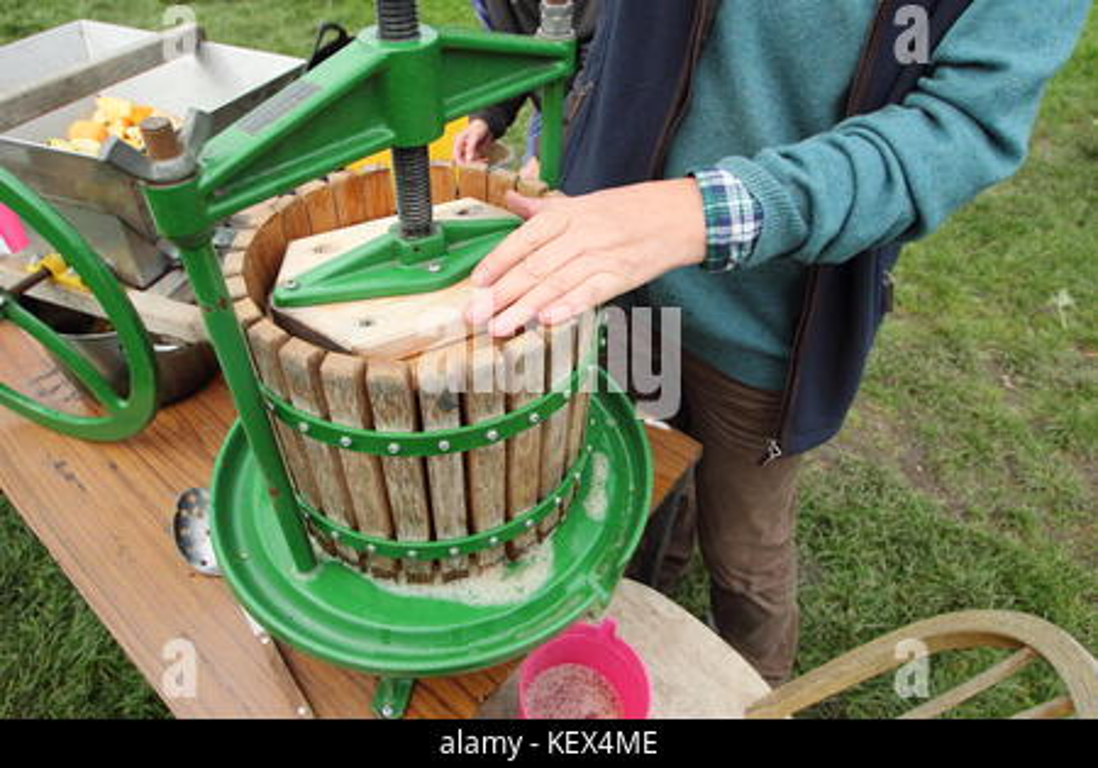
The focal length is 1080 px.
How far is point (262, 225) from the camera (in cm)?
96.5
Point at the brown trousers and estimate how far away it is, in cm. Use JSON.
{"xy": [740, 520], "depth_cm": 138.2}
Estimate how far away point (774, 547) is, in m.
1.409
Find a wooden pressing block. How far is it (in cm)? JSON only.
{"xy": [384, 313], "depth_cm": 89.9}
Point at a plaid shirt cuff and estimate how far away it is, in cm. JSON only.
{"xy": [728, 220], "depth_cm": 85.8}
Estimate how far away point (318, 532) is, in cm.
101.6
